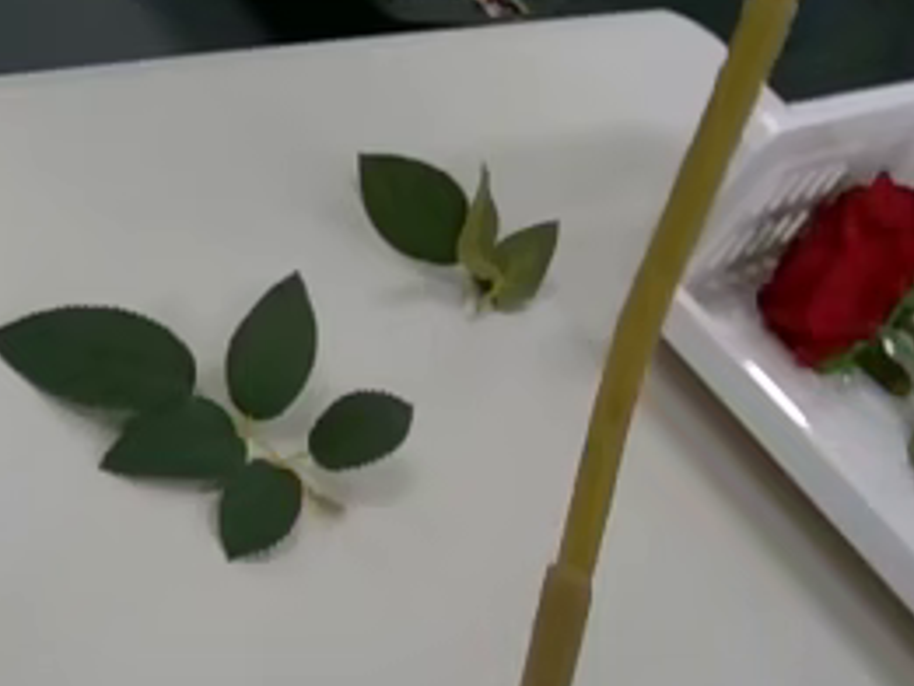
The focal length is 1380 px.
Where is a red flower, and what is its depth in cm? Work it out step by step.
Position in the image: (852, 264)
Endpoints: (804, 230), (893, 309)
Span in the image = √((893 - 804)² + (309 - 230)²) = 119 px
Physical span ≈ 6.4 cm
Depth = focal length × physical span / span in the image = 1380 × 6.4 / 119 = 74.2 cm
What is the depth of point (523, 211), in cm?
72.9
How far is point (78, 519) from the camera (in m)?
0.449
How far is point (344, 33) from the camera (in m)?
2.221
